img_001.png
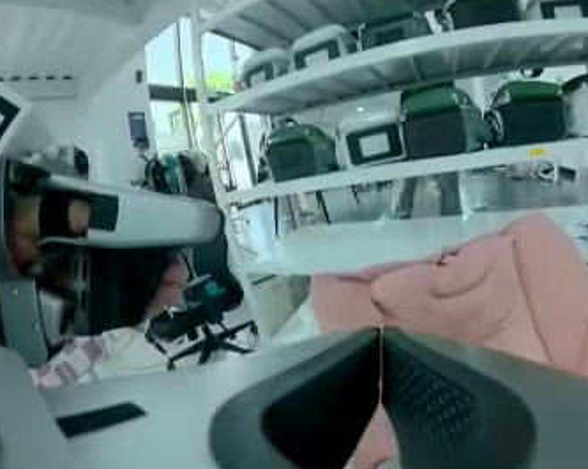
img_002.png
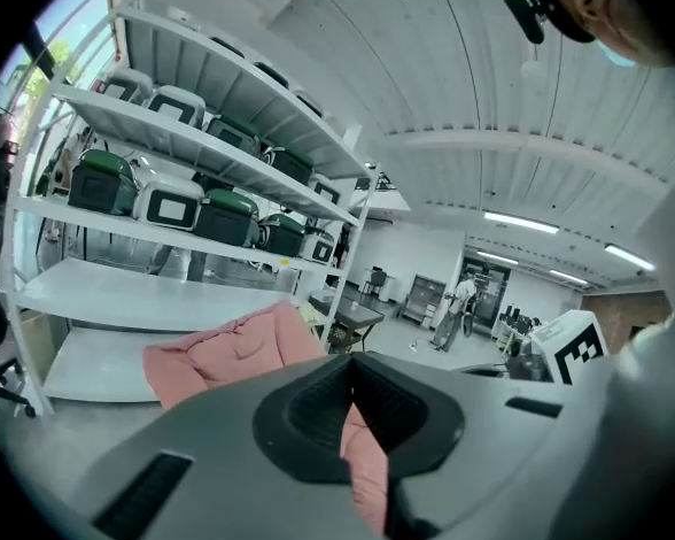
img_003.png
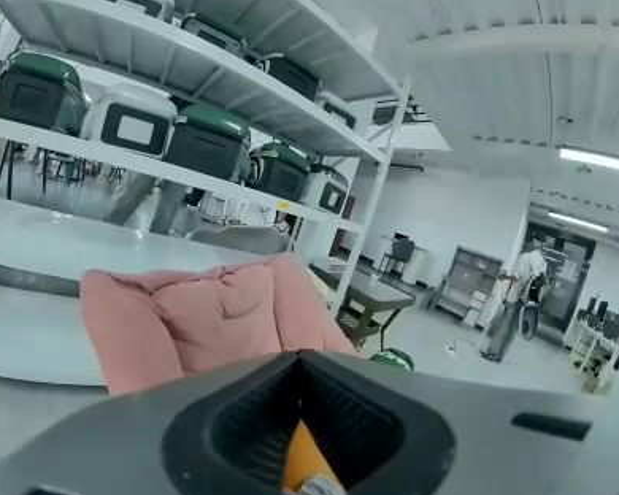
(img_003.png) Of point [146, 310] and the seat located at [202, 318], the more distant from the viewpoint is the seat located at [202, 318].
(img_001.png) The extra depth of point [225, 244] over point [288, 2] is 0.76 m.
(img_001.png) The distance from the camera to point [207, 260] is 1.83 m.
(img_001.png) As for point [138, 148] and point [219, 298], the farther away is point [138, 148].
